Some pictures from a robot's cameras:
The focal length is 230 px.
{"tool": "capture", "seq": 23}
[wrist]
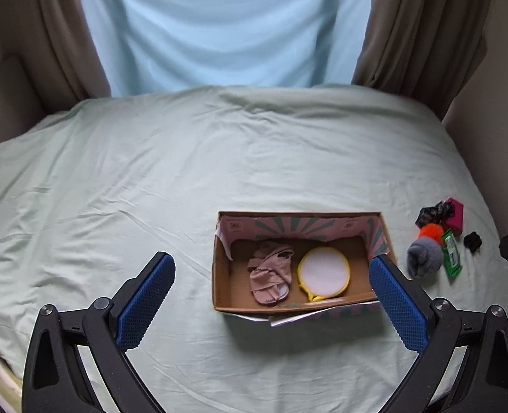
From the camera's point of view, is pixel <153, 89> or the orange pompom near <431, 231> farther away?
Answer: Looks like pixel <153, 89>.
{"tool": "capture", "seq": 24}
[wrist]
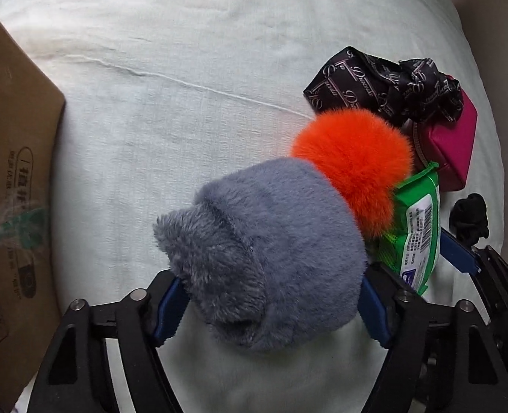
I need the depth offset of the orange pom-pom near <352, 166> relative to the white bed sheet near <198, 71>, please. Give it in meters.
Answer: Depth difference is -0.027 m.
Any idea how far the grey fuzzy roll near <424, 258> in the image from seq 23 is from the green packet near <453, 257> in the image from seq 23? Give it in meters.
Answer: ~0.118 m
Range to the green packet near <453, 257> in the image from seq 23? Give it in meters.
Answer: I'd estimate 0.396 m.
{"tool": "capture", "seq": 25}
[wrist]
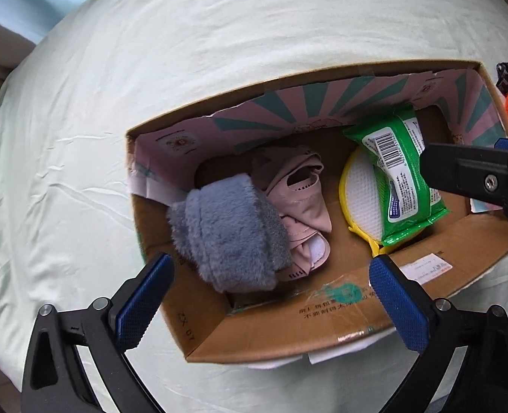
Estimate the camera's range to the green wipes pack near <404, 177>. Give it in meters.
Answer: 0.152 m or so.
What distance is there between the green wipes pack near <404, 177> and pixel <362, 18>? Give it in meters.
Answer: roughly 0.232 m
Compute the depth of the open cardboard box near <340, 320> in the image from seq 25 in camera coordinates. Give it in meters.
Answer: I'd say 0.136 m.
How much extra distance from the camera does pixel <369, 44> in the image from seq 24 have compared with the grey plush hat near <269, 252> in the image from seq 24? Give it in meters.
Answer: Estimated 0.072 m.
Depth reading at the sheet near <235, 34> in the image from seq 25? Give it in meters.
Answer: I'd estimate 0.232 m.
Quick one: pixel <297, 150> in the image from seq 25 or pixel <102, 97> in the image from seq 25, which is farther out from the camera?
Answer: Pixel <102, 97> in the image from seq 25 is further.
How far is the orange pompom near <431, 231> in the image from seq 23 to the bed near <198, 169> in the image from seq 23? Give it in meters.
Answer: Approximately 0.605 m.
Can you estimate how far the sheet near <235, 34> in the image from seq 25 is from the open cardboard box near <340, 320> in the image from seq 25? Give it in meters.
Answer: It's about 0.321 m.
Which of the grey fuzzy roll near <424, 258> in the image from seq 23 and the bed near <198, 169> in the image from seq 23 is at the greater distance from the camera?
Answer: My answer is the bed.
